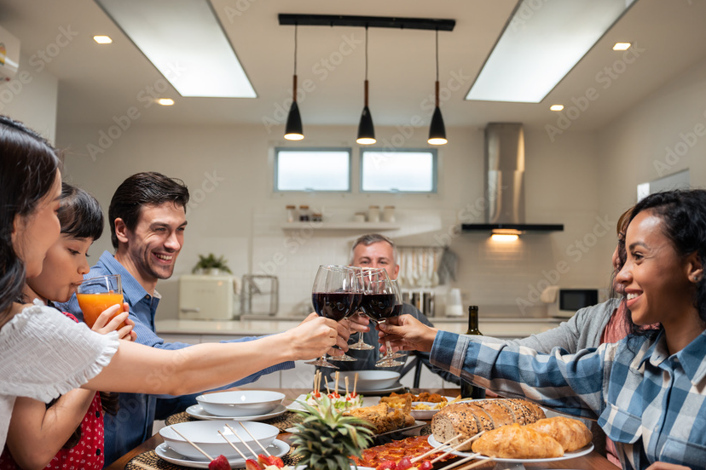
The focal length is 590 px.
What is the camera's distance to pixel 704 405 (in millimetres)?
1070

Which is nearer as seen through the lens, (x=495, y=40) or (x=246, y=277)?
(x=495, y=40)

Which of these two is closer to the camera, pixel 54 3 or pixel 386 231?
pixel 54 3

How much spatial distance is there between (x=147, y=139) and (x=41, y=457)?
5388 mm

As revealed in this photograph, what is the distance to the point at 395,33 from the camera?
3841 millimetres

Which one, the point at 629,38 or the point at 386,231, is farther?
the point at 386,231

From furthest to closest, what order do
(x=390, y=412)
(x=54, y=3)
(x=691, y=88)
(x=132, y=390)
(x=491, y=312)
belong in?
(x=491, y=312) → (x=691, y=88) → (x=54, y=3) → (x=390, y=412) → (x=132, y=390)

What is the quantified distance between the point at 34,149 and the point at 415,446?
0.95 m

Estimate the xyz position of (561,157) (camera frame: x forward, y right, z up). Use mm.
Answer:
(6123, 2174, 811)

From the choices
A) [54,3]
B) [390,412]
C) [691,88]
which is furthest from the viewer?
[691,88]

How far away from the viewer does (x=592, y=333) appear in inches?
84.6

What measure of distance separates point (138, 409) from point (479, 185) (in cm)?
490

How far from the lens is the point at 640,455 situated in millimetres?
1201

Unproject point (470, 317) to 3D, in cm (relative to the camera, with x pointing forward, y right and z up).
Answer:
(220, 44, -31)

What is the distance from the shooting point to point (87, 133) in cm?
609

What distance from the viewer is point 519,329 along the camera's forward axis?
4.59 m

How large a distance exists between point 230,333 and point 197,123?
8.56ft

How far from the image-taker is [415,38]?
154 inches

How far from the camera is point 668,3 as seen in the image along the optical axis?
3.37 meters

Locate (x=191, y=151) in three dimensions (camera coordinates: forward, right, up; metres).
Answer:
(6.10, -1.66, 0.85)

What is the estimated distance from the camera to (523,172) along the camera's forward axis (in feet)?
19.3

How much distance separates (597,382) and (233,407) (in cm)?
98

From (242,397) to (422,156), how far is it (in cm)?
472
